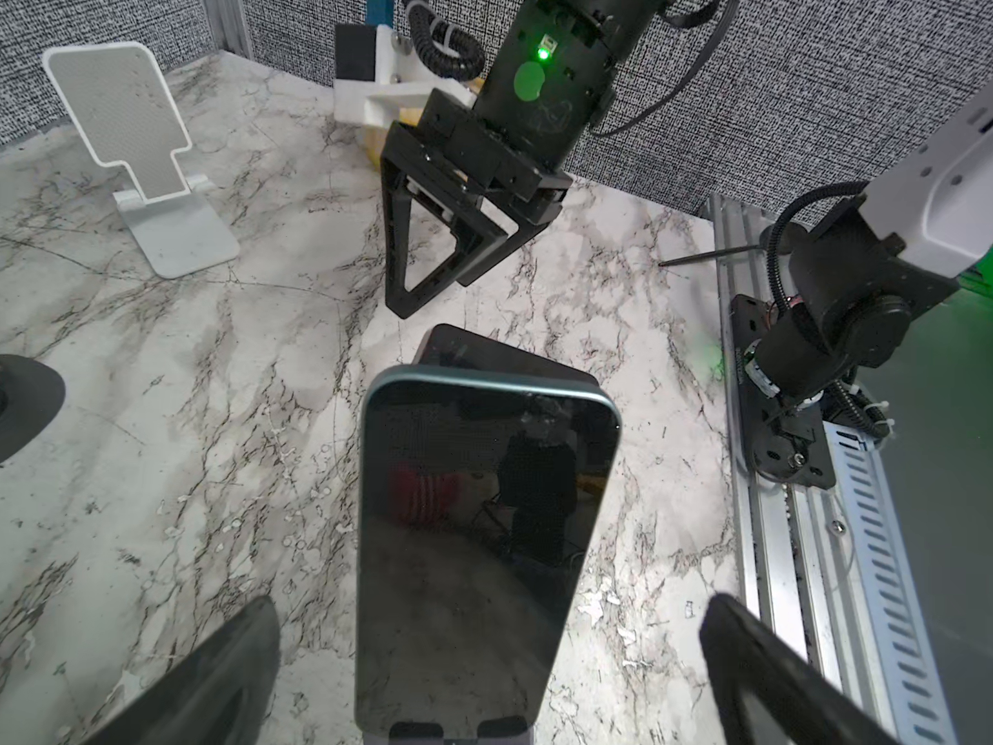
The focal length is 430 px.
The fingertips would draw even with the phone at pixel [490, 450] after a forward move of 3 cm.
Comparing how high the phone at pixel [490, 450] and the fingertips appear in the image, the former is higher.
